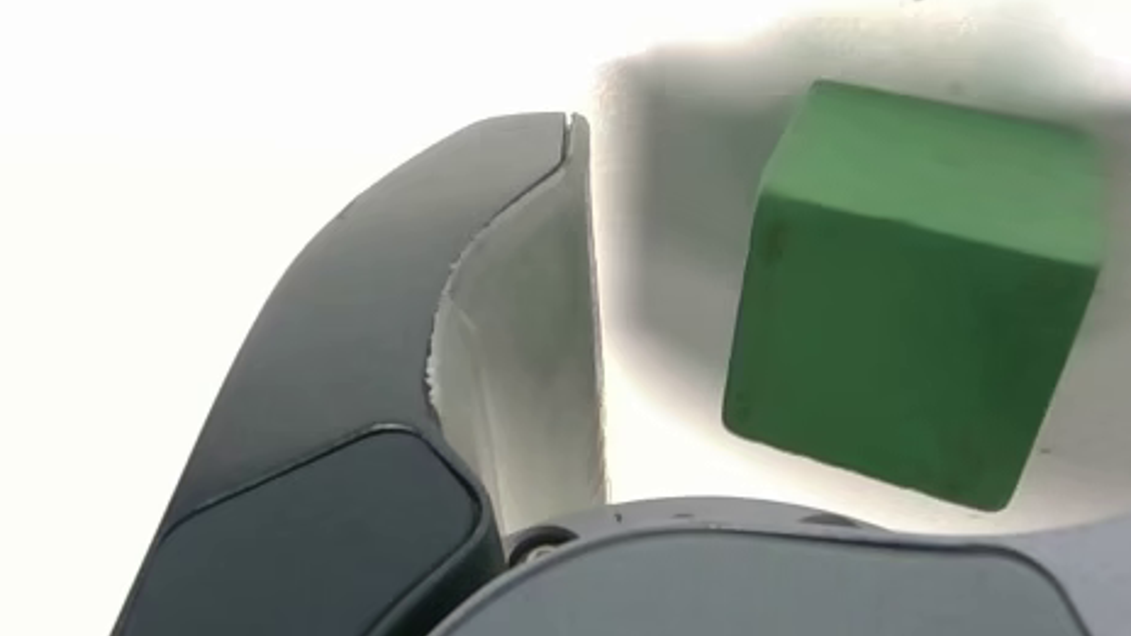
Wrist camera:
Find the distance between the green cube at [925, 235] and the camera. Around 11.2 cm
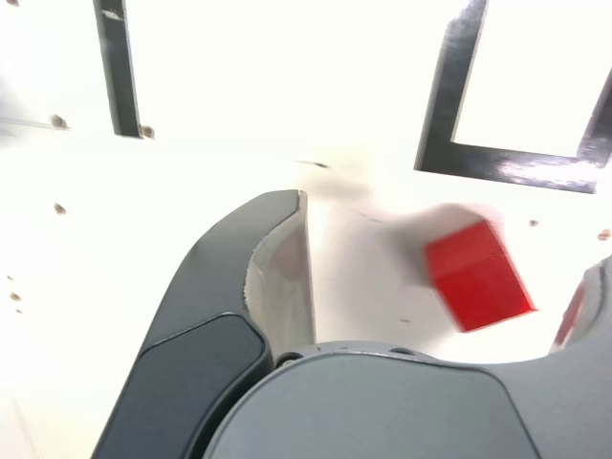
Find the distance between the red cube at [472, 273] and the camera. Around 18.9 cm
